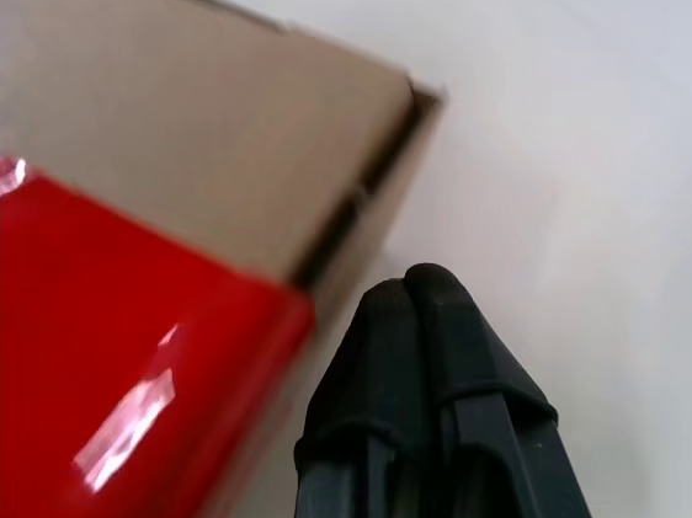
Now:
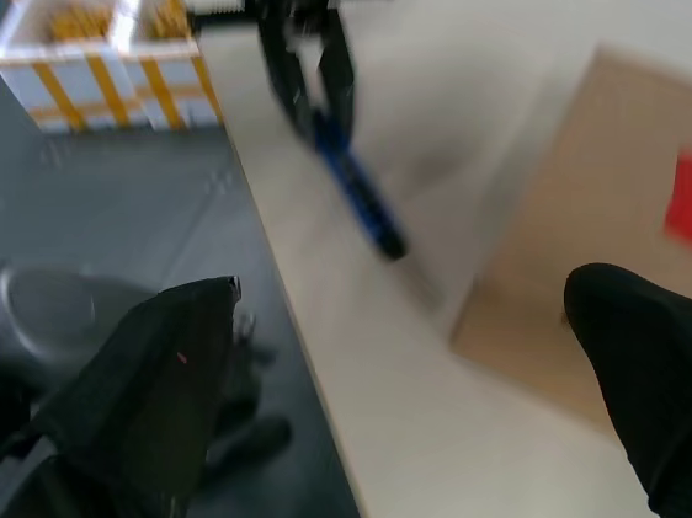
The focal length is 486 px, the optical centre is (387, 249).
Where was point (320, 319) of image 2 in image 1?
out of view
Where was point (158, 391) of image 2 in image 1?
on the gripper
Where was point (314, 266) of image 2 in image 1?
out of view
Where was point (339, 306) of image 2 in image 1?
out of view
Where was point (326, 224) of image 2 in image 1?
out of view
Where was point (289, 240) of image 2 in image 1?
out of view
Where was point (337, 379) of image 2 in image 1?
out of view
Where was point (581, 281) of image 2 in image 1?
on the gripper
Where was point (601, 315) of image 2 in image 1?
on the gripper
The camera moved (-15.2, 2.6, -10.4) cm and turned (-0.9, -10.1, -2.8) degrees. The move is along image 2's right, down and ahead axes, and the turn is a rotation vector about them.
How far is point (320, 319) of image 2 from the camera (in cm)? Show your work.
Same point in image 1: out of view, so can't triangulate
Depth by eye: about 21.8 cm
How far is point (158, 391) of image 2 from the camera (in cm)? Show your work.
Same point in image 1: it moves with the camera, so can't triangulate
Depth by eye: about 6.4 cm
